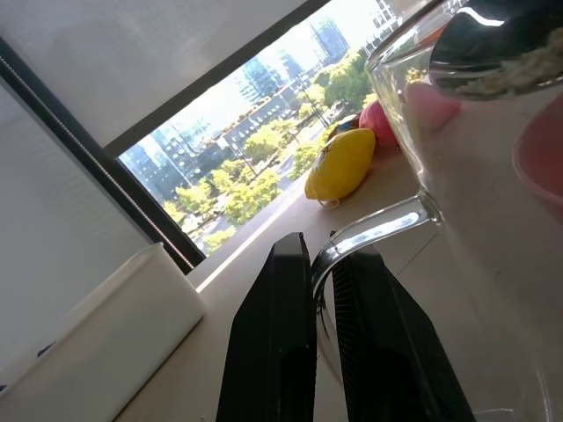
The z-distance from the camera to the surface at (241, 351) is six centimetres.
Judging by eye, the surface at (269, 266) is eight centimetres from the camera.
The camera is separated from the surface at (71, 352) by twenty-nine centimetres.
The camera sees the surface at (377, 306) at a depth of seven centimetres.
Seen from the camera, the surface at (134, 404) lies at a depth of thirty-two centimetres.
Of the surface at (330, 156) and the surface at (243, 240), the camera is closer to the surface at (330, 156).
The surface at (269, 266) and the surface at (243, 240) sit about fifty-four centimetres from each other.
The real-world distance between the surface at (377, 306) and the surface at (241, 351) is approximately three centimetres.
